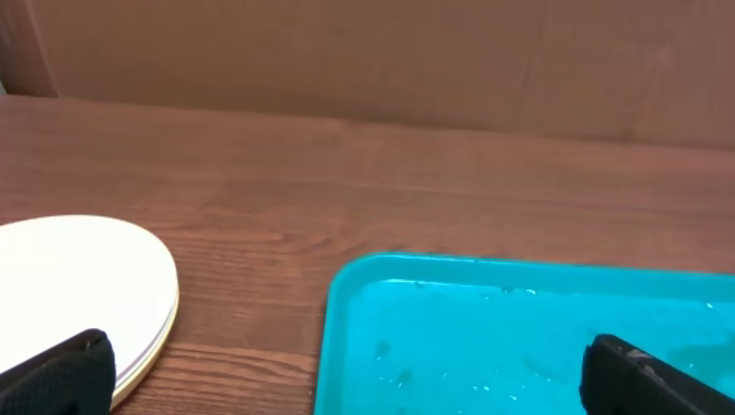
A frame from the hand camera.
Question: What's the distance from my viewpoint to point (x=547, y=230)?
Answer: 437 mm

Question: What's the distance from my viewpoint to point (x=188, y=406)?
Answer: 265 mm

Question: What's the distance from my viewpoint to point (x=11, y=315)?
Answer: 304 mm

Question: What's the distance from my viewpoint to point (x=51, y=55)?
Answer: 631 mm

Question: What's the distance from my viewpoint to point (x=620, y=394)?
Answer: 86 mm

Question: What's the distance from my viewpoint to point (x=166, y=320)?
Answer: 279 mm

